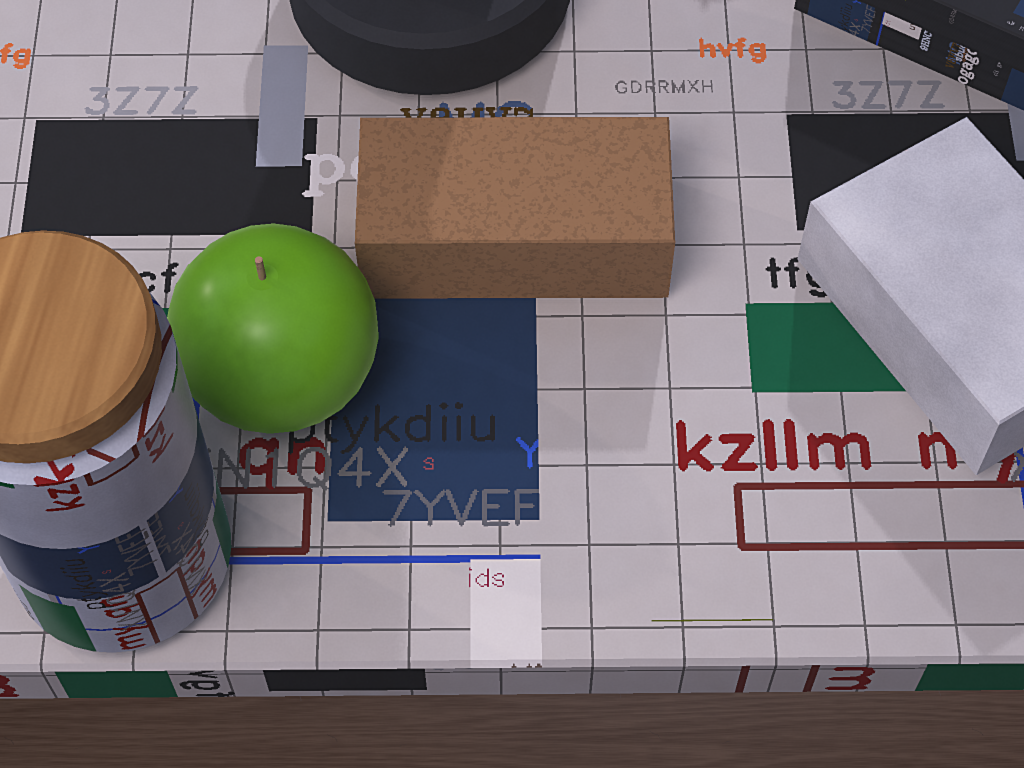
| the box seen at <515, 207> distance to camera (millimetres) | 680 |
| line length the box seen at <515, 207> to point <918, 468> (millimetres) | 164 |
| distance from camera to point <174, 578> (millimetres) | 608 |
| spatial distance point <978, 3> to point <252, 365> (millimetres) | 300 |
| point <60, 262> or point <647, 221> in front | point <60, 262> |
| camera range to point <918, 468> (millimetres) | 672 |
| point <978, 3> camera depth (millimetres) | 722 |
